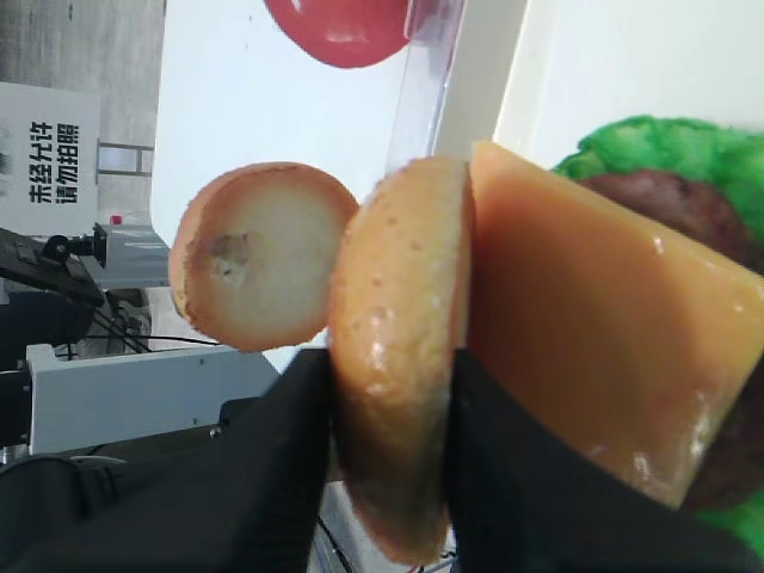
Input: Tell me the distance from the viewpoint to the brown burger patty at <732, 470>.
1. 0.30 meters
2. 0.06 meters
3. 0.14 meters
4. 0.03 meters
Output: 3
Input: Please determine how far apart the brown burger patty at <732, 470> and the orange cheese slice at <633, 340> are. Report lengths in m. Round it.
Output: 0.04 meters.
